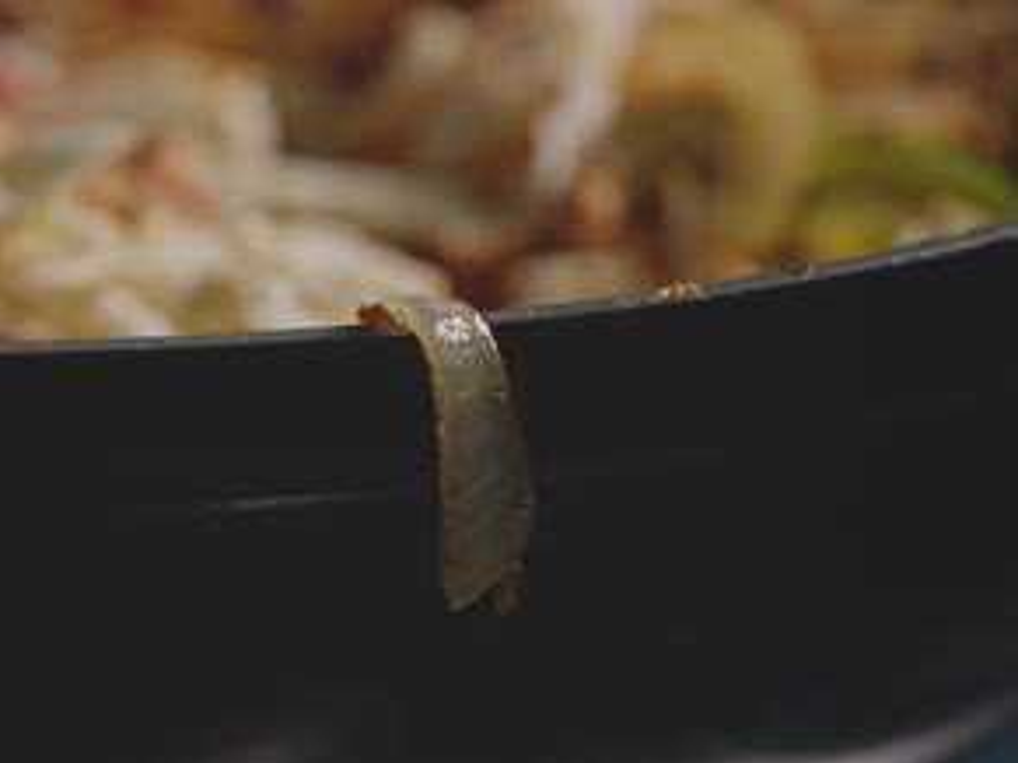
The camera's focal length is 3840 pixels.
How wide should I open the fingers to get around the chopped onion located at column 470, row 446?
0.8cm.
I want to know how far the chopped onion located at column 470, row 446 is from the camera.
37.5cm.
